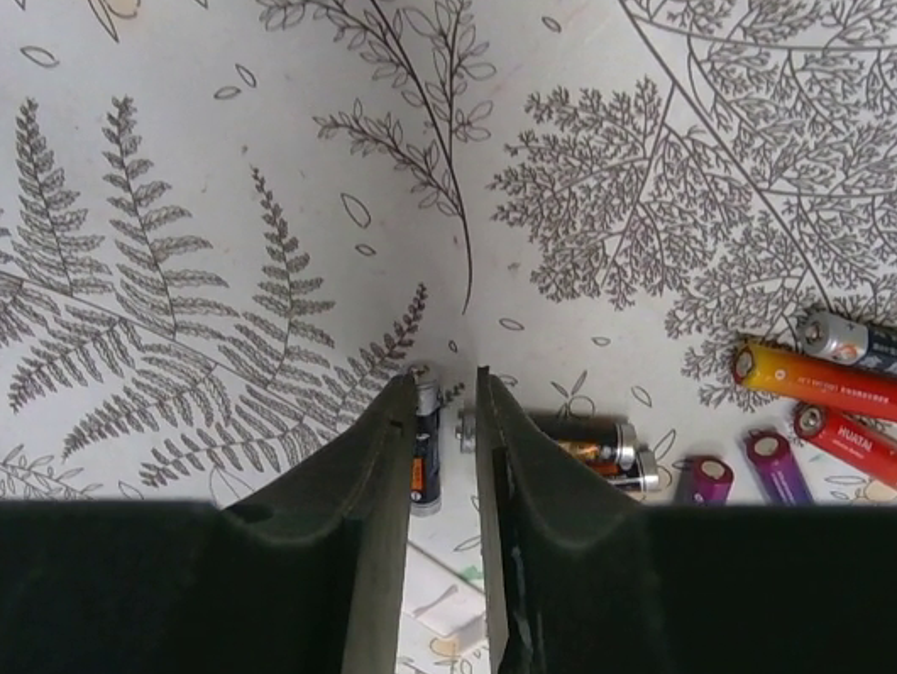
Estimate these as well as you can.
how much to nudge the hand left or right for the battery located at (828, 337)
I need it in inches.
3.3 in right
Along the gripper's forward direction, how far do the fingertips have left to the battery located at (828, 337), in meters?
0.005 m
